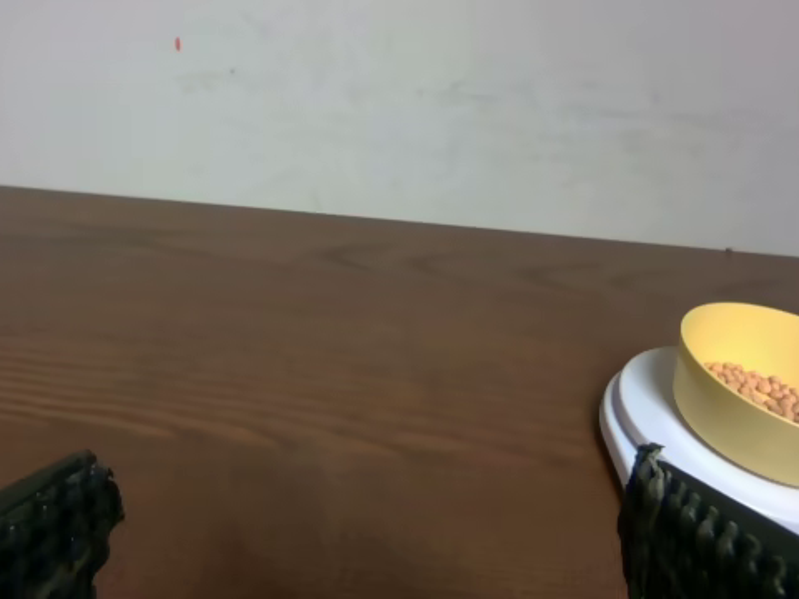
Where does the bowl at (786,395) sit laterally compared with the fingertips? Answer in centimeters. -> right by 25.0
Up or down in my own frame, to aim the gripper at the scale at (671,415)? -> down
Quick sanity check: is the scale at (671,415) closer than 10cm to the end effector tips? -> No.
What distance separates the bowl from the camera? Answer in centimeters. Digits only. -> 32.4
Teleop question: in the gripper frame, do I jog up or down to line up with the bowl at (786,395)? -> down
